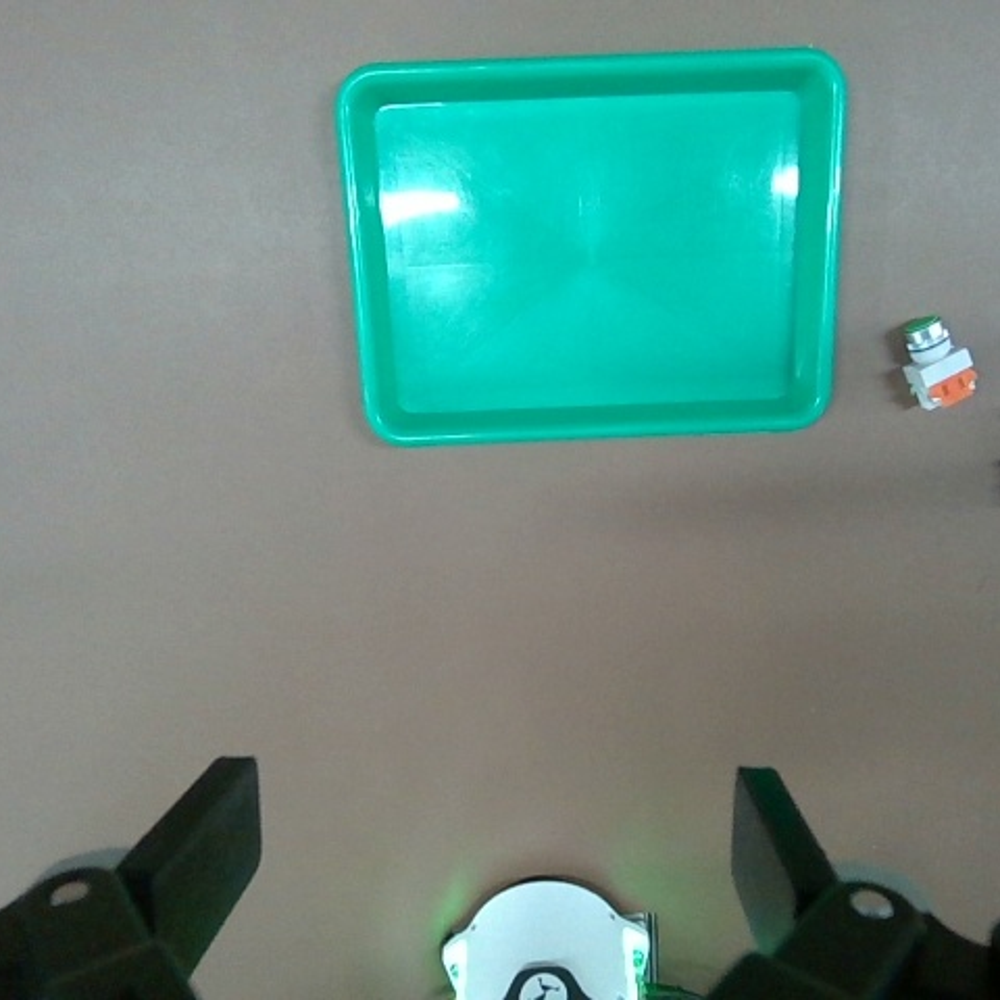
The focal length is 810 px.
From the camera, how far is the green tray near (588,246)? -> Around 575 mm.
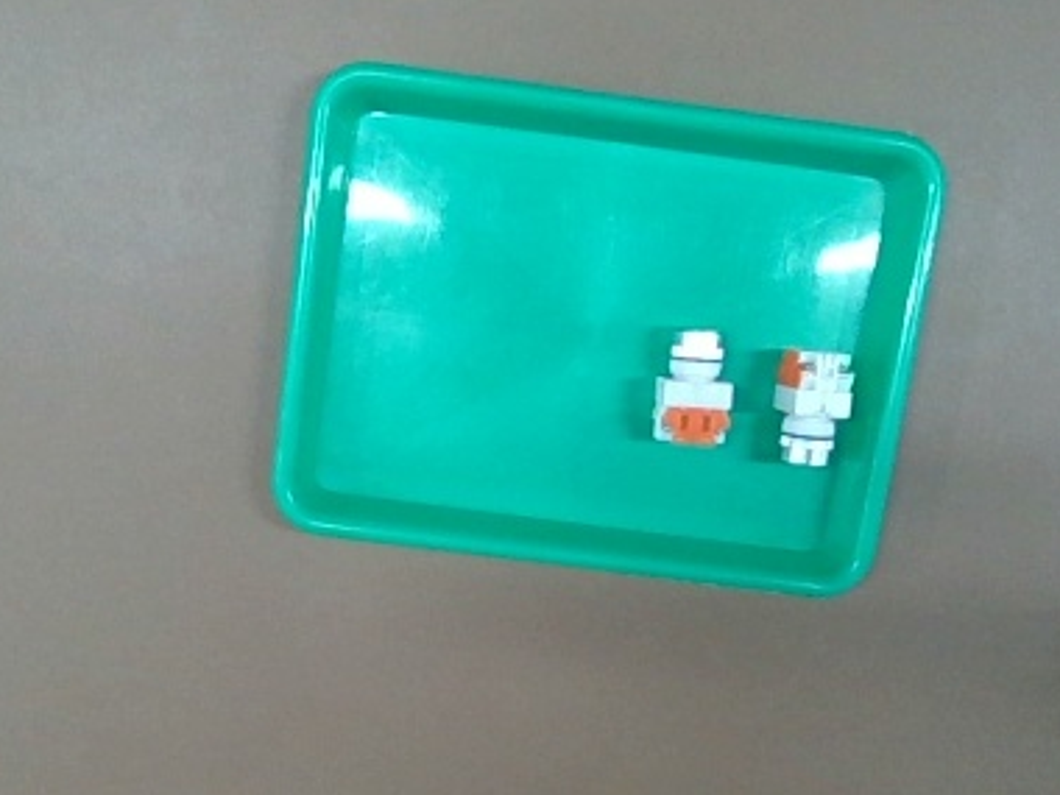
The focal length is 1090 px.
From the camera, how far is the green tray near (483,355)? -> Around 610 mm.
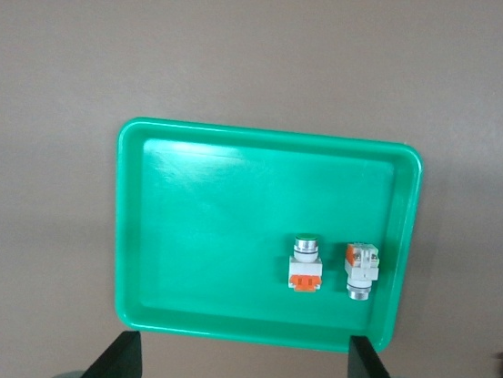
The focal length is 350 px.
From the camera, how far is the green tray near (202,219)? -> Around 425 mm.
